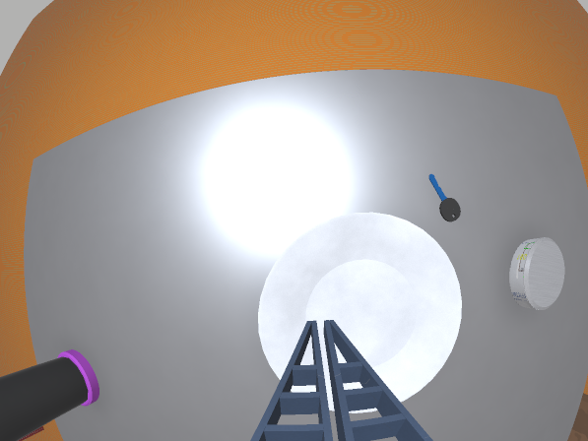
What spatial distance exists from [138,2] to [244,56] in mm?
1433

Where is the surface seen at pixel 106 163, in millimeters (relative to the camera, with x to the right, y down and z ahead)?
(-264, -82, 297)

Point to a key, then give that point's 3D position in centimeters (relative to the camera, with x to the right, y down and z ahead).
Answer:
(446, 203), at (16.4, -2.0, 24.7)

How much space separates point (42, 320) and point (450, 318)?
59.3cm

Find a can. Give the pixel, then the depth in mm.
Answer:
(537,274), 194 mm

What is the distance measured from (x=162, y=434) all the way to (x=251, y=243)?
29.6 cm

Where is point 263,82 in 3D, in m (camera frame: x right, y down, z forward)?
(-0.038, -0.172, 0.291)

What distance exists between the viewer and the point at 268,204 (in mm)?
266

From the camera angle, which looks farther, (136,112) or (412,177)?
(136,112)

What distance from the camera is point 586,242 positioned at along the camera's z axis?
21.8cm

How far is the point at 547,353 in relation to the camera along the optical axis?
20.4 cm

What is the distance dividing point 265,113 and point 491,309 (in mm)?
348

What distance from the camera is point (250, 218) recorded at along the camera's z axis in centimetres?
26.6

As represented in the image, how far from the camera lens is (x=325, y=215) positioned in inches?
10.22

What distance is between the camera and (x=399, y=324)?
233 millimetres

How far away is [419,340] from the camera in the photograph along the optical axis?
22.4 cm

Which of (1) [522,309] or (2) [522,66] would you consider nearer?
(1) [522,309]

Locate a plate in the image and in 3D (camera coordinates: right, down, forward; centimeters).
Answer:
(366, 298), at (7.1, 7.6, 24.0)

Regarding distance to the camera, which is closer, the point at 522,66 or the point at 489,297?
the point at 489,297

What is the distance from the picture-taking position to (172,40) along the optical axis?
1.157m
